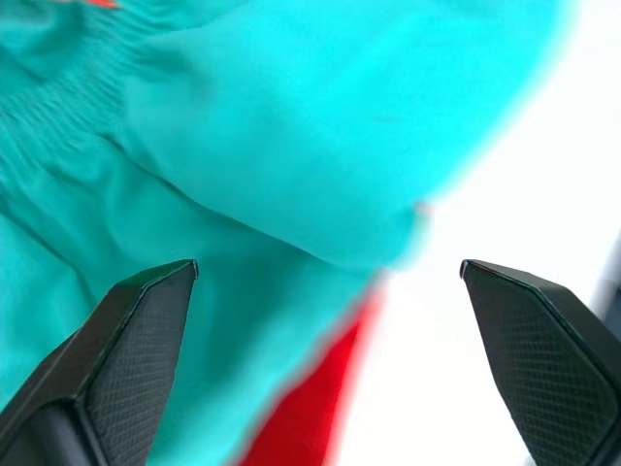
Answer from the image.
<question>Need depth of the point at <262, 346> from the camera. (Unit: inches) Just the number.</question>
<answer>4.1</answer>
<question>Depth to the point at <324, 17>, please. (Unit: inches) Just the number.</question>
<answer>3.7</answer>
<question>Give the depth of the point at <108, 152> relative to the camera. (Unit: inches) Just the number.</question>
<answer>4.2</answer>
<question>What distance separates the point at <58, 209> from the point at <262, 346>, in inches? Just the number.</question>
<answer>2.8</answer>
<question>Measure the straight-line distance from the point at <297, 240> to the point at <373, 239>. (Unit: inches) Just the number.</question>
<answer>0.8</answer>
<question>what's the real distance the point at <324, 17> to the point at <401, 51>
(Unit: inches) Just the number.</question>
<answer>0.8</answer>
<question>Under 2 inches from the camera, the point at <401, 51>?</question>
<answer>no</answer>
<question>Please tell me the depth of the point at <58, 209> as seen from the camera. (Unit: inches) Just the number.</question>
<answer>4.2</answer>
